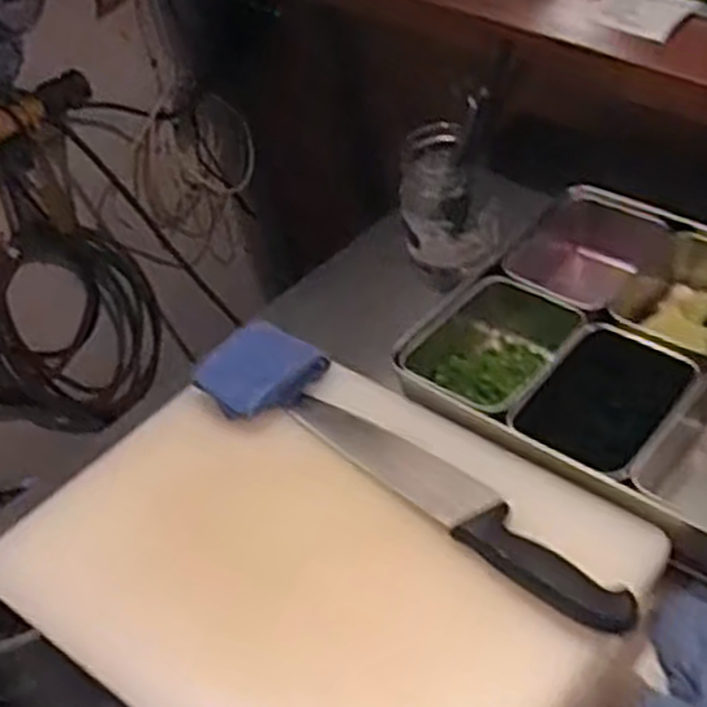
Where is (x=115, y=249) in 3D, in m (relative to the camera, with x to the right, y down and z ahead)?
(-0.305, -0.129, 1.277)

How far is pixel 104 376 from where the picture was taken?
4.425 ft

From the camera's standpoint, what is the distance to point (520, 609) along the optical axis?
0.56 m

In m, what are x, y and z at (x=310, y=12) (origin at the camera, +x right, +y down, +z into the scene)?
(-0.050, -0.458, 1.333)

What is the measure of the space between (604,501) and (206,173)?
35.14 inches

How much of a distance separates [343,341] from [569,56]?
39.4cm

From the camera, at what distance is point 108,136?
119.0 cm

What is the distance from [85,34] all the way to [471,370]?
27.22 inches

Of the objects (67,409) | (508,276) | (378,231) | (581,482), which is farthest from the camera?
(67,409)

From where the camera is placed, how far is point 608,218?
2.866 feet

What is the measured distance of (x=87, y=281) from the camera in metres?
1.28

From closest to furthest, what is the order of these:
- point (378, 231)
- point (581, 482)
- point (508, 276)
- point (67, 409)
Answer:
point (581, 482), point (508, 276), point (378, 231), point (67, 409)

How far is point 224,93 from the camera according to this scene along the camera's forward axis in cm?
130.4

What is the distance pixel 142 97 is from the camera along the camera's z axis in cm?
124.7

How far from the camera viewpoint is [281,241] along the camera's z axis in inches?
60.79

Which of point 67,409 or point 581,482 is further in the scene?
point 67,409

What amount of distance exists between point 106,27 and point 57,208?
8.75 inches

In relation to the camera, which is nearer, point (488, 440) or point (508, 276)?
point (488, 440)

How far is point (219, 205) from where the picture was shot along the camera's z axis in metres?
1.43

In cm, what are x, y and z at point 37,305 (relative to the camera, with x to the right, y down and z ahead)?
(-39.7, -5.4, 124.6)

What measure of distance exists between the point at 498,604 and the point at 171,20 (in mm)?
930

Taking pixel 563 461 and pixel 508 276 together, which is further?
pixel 508 276
